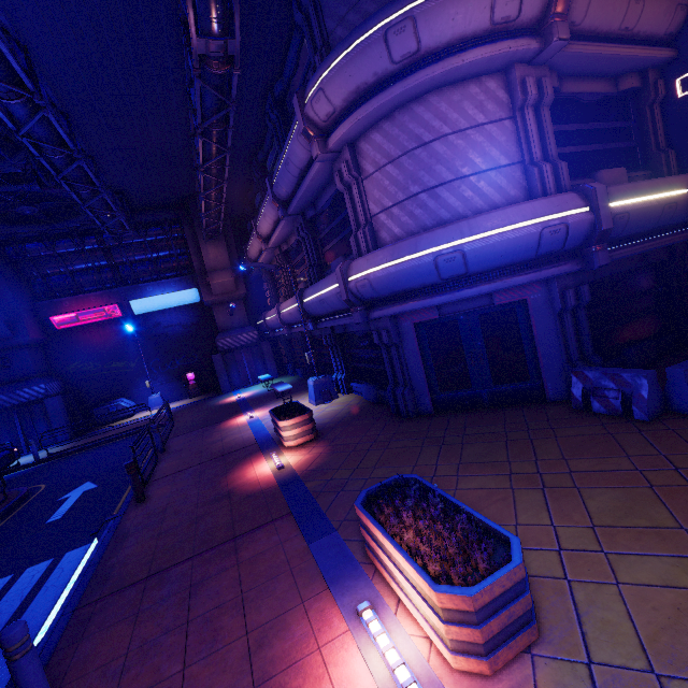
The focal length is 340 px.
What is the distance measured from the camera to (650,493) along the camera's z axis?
4.64 m

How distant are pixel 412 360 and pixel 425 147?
5.31m

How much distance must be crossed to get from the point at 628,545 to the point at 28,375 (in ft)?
90.2

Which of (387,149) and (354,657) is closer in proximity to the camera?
(354,657)

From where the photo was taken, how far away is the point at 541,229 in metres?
6.96

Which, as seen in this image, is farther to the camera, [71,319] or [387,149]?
[71,319]

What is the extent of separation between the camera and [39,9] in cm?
871

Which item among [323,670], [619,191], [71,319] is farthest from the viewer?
[71,319]

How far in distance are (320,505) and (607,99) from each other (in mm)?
12627

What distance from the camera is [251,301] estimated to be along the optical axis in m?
28.0

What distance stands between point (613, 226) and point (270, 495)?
924 centimetres

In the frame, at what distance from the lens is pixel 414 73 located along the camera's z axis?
7285mm

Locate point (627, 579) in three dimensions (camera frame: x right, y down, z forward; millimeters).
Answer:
(2924, 2436, 3551)

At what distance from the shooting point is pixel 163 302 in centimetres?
2530

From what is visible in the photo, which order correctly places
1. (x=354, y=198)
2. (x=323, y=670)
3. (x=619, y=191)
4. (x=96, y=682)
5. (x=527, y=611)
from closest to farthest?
(x=527, y=611), (x=323, y=670), (x=96, y=682), (x=619, y=191), (x=354, y=198)

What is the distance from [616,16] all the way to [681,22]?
259cm

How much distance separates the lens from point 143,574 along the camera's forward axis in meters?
5.71

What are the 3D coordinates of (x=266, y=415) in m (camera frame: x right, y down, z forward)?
(-3.28, 3.01, 14.47)

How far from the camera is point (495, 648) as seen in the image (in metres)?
2.99

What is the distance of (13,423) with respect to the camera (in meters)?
19.5

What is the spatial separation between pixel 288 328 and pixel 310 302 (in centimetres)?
601

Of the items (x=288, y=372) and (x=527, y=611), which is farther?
(x=288, y=372)

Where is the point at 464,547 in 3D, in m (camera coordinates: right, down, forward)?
(1.24, 2.09, 3.54)
